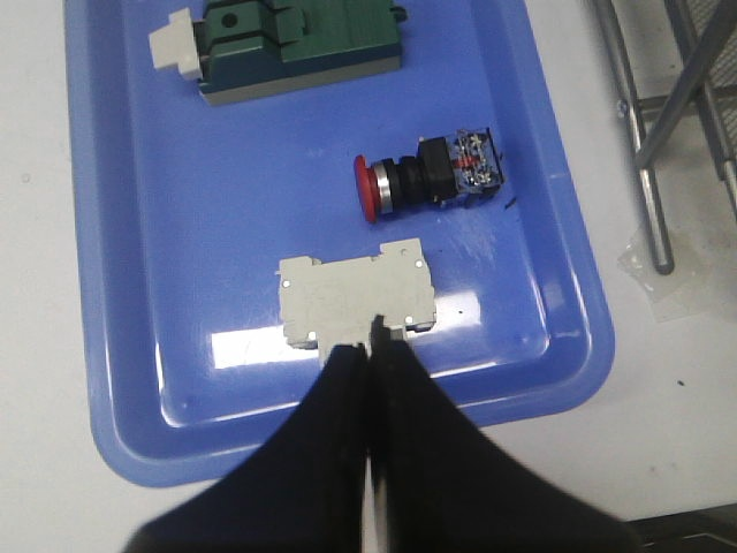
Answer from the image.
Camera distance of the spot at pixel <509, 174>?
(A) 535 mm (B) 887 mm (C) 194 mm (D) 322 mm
D
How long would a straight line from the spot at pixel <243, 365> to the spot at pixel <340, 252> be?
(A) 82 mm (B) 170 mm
A
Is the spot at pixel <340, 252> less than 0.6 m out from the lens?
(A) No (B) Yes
B
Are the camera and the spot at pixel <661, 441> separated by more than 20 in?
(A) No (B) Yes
A
